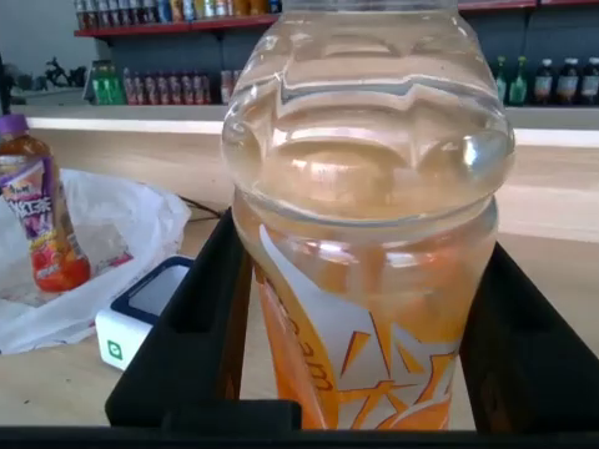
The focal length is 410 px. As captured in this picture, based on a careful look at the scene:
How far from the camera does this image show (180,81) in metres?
2.10

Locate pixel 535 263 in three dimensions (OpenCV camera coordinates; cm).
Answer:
(30.7, 5.1, 51.7)

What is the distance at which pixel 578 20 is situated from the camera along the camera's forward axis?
5.377 ft

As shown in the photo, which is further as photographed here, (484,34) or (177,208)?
(484,34)

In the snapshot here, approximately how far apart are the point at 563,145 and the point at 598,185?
0.235ft

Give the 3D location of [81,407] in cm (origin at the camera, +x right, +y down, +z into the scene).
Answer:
(-19.3, 16.3, 37.0)

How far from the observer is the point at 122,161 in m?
0.88

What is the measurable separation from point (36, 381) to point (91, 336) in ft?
0.20

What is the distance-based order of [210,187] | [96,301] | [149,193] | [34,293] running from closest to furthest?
[96,301] < [34,293] < [149,193] < [210,187]

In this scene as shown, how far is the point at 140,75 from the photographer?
2141mm

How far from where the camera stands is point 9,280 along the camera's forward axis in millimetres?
566

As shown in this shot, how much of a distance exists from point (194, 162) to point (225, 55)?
1568mm

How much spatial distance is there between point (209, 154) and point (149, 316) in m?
0.45

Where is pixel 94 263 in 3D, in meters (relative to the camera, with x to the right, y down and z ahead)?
(-0.295, 0.057, 0.601)

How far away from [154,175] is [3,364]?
1.620 ft

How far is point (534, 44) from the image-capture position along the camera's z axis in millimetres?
1740

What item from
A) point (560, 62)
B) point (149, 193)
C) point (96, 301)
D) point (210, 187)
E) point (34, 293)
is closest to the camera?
point (96, 301)

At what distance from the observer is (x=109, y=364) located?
0.41 meters

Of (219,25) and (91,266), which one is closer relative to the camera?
(91,266)

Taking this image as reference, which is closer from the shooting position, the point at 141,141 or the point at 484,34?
the point at 141,141

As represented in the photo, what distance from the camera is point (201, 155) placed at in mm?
776

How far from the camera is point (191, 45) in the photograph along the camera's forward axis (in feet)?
7.06

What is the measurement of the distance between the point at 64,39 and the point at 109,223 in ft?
9.87
